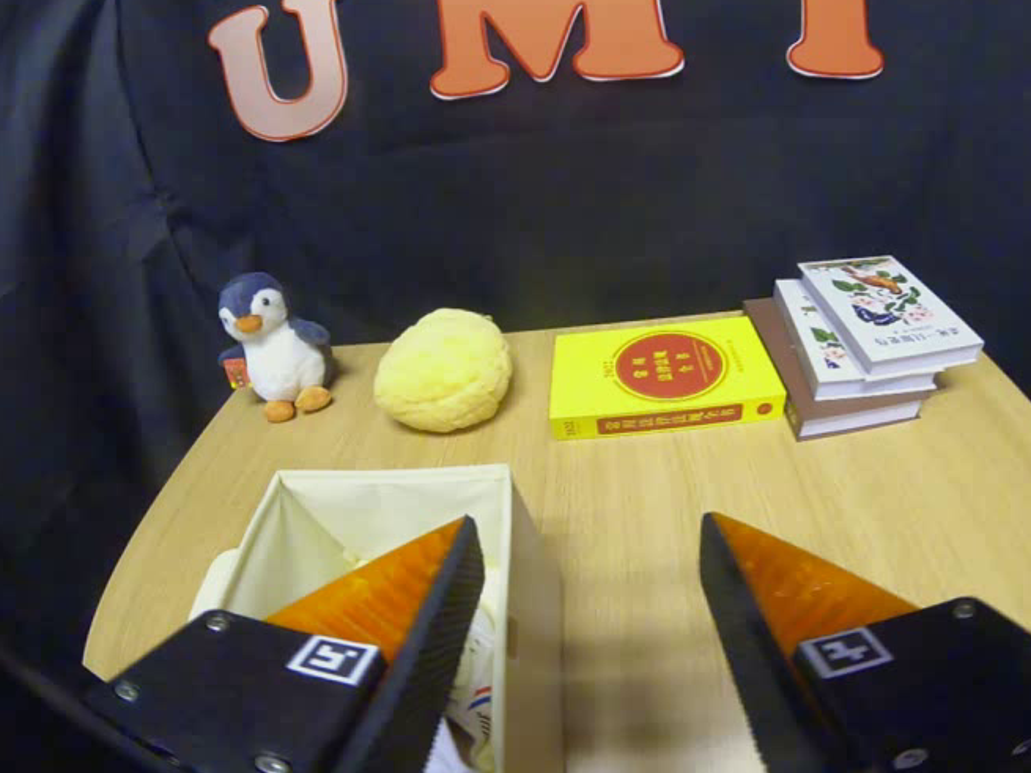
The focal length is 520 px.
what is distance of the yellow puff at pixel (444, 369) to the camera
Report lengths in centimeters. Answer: approximately 53.7 centimeters
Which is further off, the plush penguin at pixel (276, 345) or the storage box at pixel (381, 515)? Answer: the plush penguin
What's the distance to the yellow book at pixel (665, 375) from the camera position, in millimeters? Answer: approximately 568 millimeters
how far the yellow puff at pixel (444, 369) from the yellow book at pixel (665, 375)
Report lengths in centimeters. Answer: approximately 24.2 centimeters
